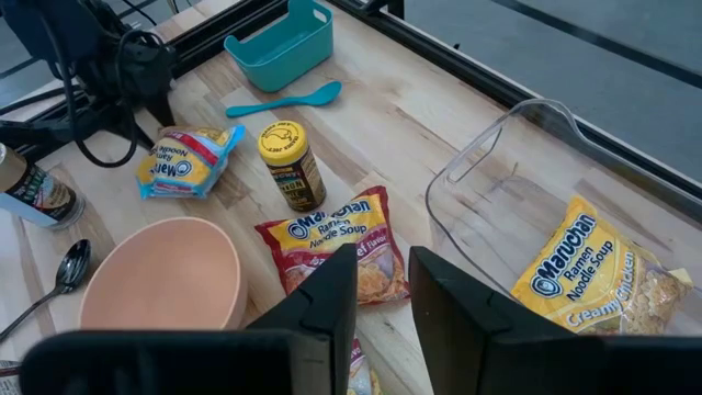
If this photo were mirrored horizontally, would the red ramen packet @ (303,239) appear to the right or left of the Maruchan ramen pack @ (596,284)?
right

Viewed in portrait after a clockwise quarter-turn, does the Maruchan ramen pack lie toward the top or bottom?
bottom

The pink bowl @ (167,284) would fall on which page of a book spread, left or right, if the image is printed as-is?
left

